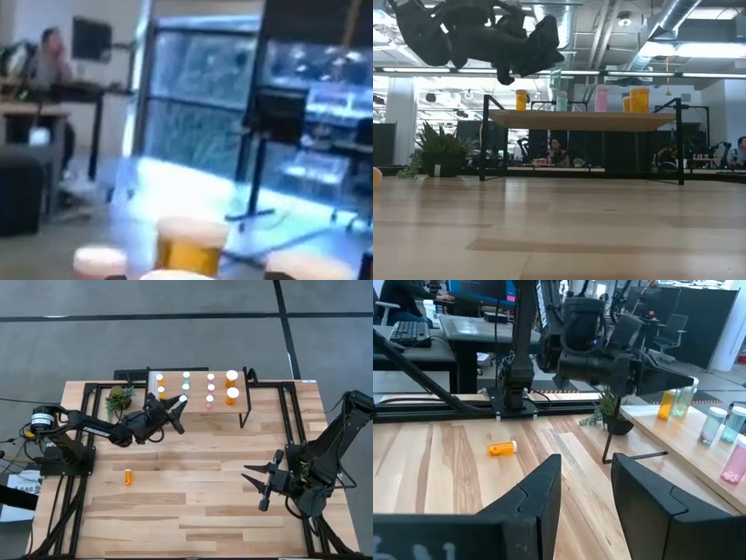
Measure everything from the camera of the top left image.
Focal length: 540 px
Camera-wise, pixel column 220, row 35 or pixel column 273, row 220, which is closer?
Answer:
pixel column 273, row 220
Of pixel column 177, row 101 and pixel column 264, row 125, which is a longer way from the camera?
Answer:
pixel column 177, row 101
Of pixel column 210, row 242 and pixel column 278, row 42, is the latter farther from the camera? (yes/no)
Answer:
yes
